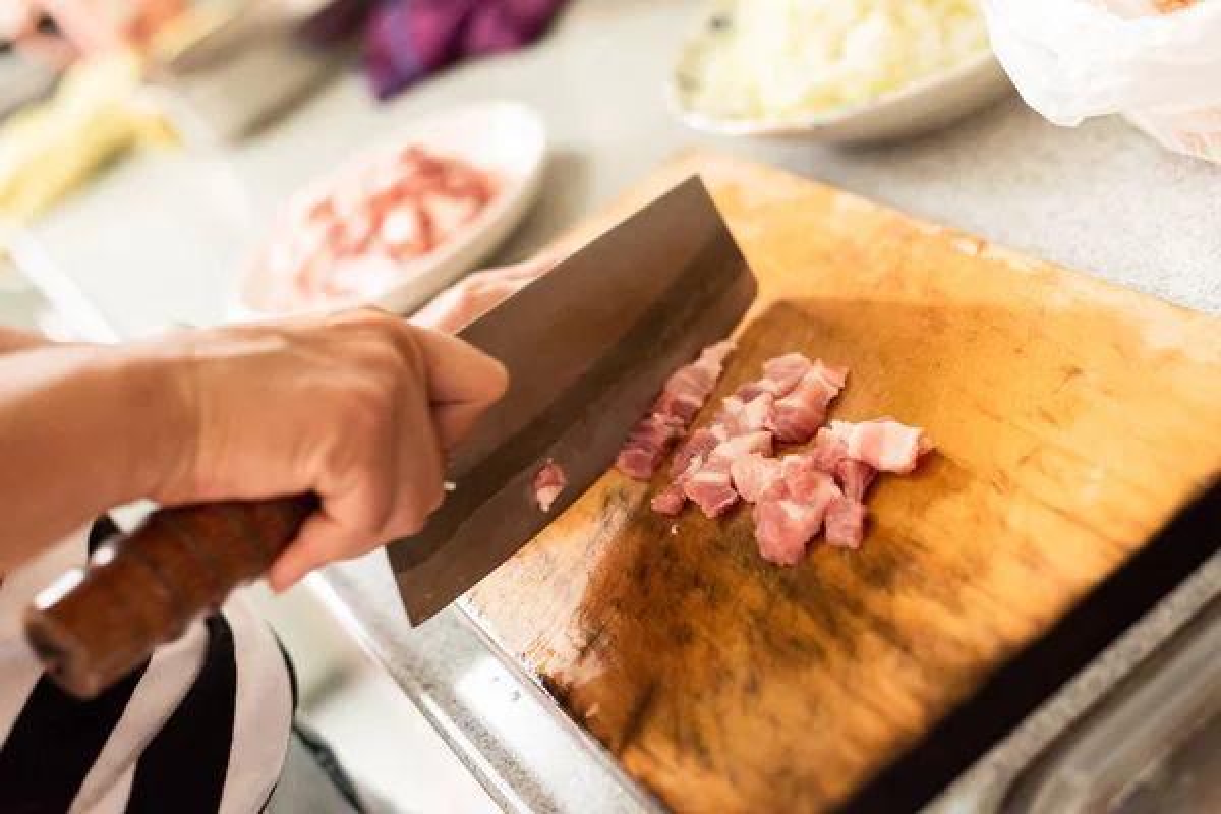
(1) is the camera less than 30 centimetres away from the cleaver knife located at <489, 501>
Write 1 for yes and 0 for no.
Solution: 0
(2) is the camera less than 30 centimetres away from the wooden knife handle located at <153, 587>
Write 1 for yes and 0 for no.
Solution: 0
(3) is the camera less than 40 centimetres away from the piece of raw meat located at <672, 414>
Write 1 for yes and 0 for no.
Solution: 0
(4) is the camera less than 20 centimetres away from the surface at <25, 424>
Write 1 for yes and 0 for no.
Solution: 0
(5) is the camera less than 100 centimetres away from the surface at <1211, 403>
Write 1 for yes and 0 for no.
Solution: 1
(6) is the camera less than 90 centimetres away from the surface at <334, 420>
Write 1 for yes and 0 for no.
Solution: 1
